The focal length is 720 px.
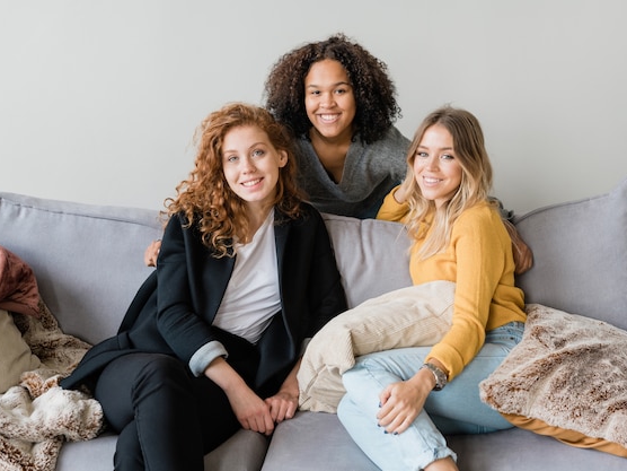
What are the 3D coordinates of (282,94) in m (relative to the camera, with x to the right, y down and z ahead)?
(-0.09, -0.42, 2.17)

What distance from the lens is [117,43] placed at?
2405 mm

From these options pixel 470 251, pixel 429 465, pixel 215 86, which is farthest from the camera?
pixel 215 86

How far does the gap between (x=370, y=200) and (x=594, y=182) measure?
843 mm

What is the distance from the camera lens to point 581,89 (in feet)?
8.05

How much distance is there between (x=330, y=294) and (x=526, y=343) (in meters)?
0.54

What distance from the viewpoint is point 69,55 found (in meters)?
2.41

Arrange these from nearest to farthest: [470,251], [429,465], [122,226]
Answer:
[429,465]
[470,251]
[122,226]

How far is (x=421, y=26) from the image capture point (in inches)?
95.3

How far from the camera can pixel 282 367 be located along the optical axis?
5.89ft

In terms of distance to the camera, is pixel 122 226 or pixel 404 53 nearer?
pixel 122 226

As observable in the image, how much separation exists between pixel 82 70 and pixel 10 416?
1277mm

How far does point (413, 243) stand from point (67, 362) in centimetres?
97

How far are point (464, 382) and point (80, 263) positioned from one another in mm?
1085

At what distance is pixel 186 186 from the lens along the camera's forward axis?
2514mm

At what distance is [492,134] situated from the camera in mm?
2496

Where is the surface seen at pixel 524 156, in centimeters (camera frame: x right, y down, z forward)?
(74, -28, 252)

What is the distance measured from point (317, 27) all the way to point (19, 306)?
1288 mm

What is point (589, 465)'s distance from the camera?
4.72ft

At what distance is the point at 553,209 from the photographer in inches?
76.1

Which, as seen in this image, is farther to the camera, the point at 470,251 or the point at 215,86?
the point at 215,86

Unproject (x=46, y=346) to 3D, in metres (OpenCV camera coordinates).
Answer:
(-0.71, 0.29, 1.93)

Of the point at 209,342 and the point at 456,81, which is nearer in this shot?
the point at 209,342
